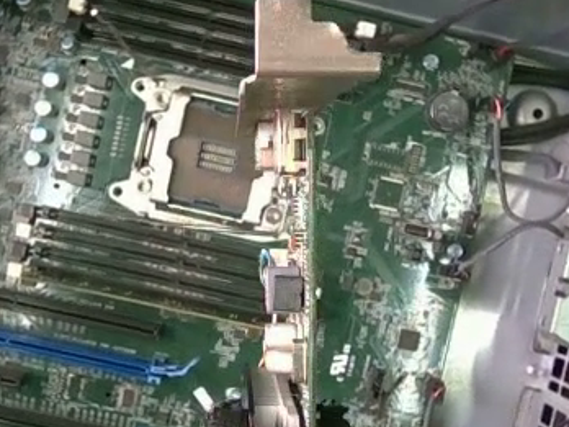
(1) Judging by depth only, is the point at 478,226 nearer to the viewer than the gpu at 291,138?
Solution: No
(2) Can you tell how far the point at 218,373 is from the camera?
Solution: The depth is 33.7 cm.
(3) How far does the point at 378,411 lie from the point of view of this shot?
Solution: I'd say 34.5 cm.
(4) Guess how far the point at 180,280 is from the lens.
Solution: I'd estimate 33.3 cm.
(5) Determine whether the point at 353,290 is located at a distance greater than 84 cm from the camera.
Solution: No
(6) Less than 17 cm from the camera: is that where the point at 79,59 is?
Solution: No
